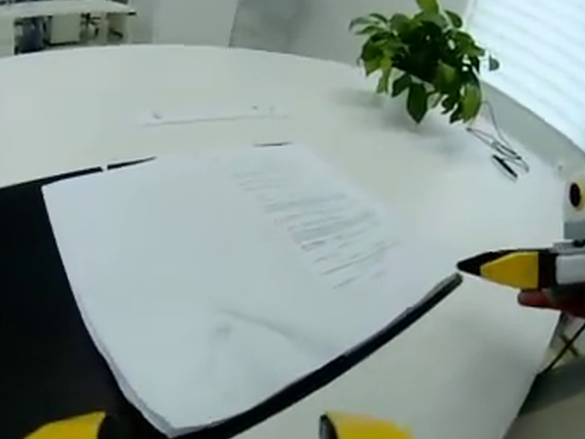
Q1. Could you tell me how far apart the point at (514, 358) and the point at (290, 150) really are in cm?
A1. That's roughly 40.0 centimetres.

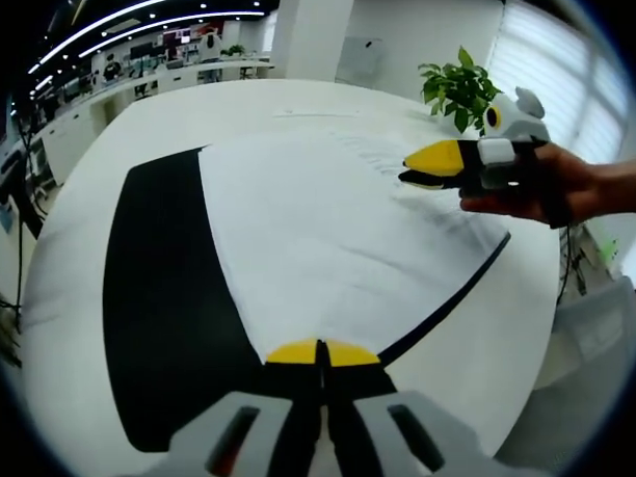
Q2. Could you tell me how far apart the point at (309, 363) and the point at (419, 315) really are in cm?
A2. That's roughly 9.3 centimetres.

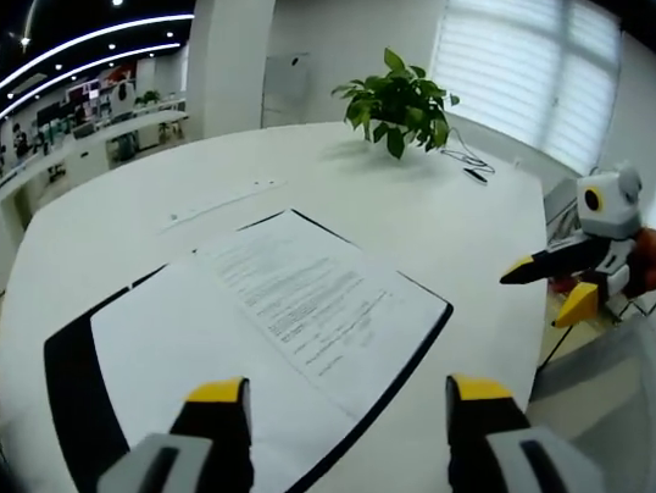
Q3. Could you tell me how far apart the point at (172, 341) and the point at (374, 105) really are in cm?
A3. That's roughly 80.2 centimetres.

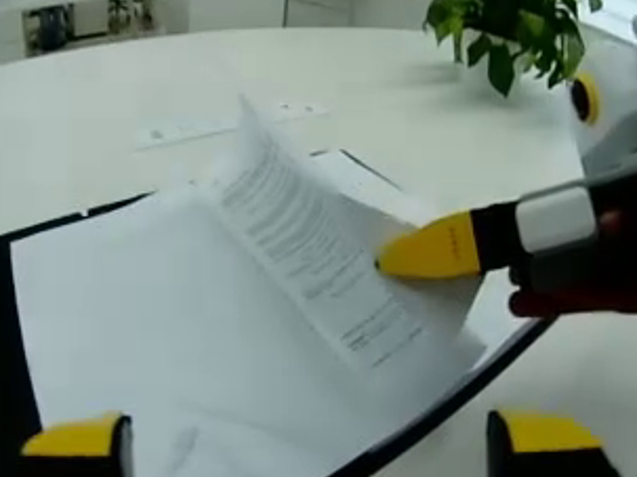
Q4. Could you tell me how far apart the point at (40, 22) and the point at (255, 192) really are in cm?
A4. That's roughly 458.8 centimetres.

